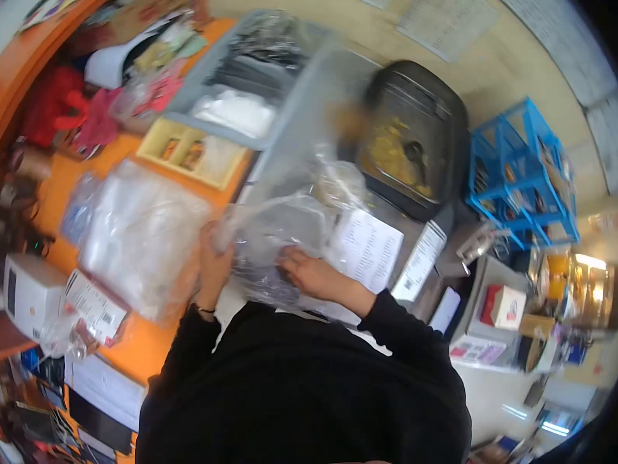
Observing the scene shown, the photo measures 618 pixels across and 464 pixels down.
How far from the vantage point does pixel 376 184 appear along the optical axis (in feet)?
1.845

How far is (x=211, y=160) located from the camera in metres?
0.450

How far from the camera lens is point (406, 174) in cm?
57.5

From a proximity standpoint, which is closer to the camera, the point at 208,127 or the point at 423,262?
the point at 208,127

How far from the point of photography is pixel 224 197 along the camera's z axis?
481 mm

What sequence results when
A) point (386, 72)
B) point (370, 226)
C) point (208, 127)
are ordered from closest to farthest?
point (208, 127) < point (370, 226) < point (386, 72)

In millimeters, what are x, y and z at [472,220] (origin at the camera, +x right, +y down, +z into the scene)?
(537, -35, 645)

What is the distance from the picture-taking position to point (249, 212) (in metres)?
0.432

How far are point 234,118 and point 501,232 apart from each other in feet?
2.835

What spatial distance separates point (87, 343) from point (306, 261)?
21.79 inches

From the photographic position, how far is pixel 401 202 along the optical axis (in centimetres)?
57.3

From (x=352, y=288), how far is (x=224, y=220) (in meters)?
0.251

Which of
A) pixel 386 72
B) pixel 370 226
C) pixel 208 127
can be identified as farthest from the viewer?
pixel 386 72

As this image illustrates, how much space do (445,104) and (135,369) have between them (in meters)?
1.095

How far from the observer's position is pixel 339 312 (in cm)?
52.1

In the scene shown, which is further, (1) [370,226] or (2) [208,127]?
(1) [370,226]

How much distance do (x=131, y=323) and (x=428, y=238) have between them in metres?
0.784

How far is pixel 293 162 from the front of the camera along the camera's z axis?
542 mm

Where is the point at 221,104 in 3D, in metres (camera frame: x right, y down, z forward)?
(-0.195, -0.295, 0.467)

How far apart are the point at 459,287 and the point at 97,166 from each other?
40.79 inches

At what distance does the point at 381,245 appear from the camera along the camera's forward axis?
0.545 meters

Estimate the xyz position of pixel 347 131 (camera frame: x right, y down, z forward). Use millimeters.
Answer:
(101, -249, 555)
